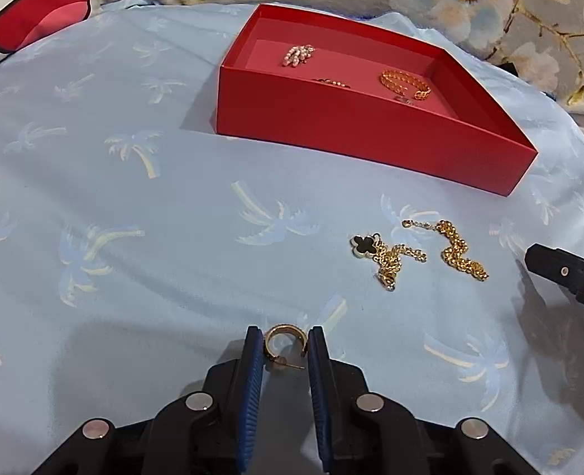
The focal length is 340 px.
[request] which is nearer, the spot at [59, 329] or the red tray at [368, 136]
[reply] The spot at [59, 329]
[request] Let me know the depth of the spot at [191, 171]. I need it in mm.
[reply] 189mm
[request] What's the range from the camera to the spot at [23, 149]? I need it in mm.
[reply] 176mm
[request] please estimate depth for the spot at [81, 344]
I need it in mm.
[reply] 110mm
